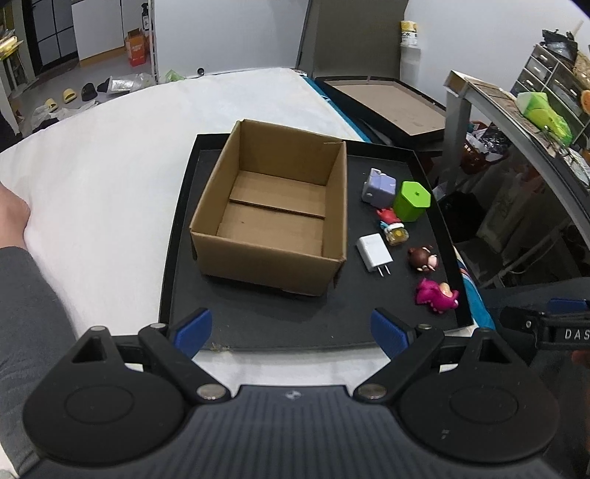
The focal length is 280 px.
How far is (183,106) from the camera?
1.835 feet

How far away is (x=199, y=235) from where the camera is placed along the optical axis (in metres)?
0.259

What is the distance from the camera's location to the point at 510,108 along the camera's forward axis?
33.9cm

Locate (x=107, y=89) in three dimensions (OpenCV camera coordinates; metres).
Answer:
(-1.292, -1.088, 1.342)

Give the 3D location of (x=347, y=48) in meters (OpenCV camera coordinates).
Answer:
(0.192, -0.706, 0.777)

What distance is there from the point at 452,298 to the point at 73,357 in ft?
1.366

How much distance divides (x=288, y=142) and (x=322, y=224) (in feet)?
0.428

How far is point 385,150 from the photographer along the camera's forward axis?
19.81 inches

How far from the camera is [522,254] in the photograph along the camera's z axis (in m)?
0.596

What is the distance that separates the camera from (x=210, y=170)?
1.456 ft

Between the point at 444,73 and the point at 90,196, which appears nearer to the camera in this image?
the point at 90,196

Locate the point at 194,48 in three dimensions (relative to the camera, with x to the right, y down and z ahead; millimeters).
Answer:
(-603, -1201, 1268)

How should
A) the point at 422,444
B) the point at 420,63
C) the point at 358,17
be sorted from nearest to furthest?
the point at 422,444 < the point at 358,17 < the point at 420,63

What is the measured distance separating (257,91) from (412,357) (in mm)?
716

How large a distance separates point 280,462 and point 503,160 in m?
0.933

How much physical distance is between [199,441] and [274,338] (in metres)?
0.286

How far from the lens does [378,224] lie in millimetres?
434

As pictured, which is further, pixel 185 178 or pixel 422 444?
pixel 185 178

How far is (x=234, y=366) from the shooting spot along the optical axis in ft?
0.968

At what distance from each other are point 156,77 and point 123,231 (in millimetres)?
1524

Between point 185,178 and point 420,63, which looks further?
point 420,63

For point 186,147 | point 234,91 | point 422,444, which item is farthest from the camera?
point 234,91

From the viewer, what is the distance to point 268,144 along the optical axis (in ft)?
1.268
